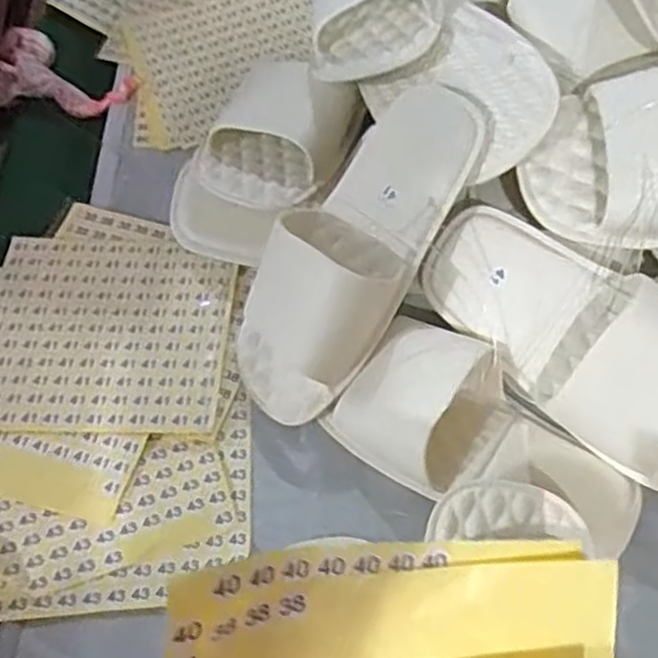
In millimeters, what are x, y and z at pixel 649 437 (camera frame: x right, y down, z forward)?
(183, 62, 387)

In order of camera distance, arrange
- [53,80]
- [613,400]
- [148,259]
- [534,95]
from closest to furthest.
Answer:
[613,400] → [534,95] → [148,259] → [53,80]

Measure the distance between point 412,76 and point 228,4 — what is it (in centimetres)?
27.6

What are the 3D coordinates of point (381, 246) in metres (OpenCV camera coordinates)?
(0.034, -0.051, 0.454)

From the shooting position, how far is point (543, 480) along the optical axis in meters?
0.423

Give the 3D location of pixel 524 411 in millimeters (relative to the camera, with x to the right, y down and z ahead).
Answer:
(127, 54, 450)

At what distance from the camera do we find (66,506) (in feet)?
1.473

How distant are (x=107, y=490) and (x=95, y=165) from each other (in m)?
0.275

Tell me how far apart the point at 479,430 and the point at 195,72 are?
1.327ft

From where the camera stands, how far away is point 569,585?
27.4 cm

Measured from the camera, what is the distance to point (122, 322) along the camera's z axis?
513 millimetres

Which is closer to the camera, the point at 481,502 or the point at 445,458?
the point at 481,502

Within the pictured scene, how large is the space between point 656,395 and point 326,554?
0.732ft

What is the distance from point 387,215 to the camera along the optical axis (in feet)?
1.489

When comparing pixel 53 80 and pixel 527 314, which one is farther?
pixel 53 80

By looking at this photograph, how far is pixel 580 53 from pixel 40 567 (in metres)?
0.455

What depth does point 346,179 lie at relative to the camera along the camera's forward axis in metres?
0.484

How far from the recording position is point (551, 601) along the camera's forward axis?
27.3 centimetres

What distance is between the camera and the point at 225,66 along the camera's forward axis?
65.1cm

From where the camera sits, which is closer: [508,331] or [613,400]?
[613,400]

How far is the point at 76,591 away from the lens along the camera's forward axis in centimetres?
41.9

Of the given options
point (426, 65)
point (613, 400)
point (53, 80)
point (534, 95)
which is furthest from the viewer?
point (53, 80)

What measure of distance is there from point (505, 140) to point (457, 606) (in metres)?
0.284
